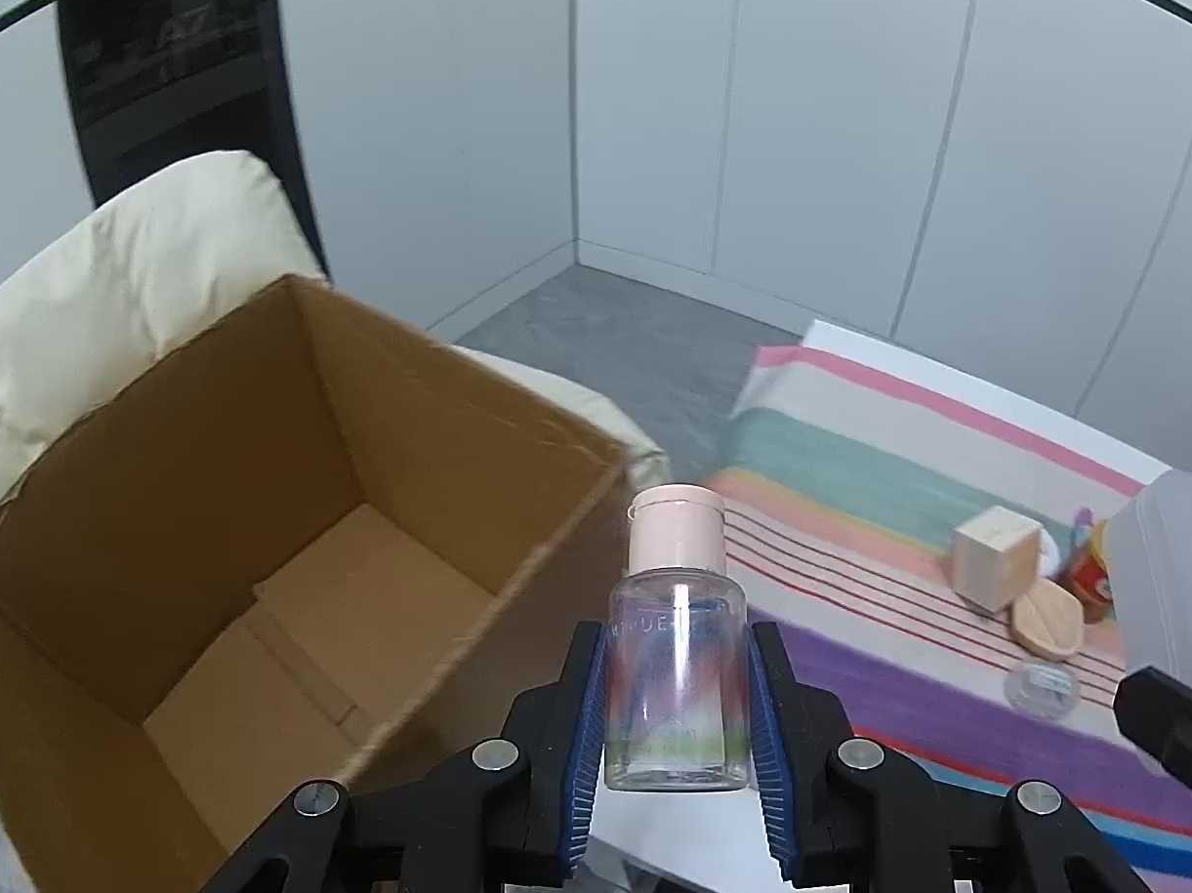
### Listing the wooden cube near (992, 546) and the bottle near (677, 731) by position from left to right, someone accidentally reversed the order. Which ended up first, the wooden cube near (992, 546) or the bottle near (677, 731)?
the wooden cube

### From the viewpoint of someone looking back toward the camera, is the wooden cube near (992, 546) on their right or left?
left

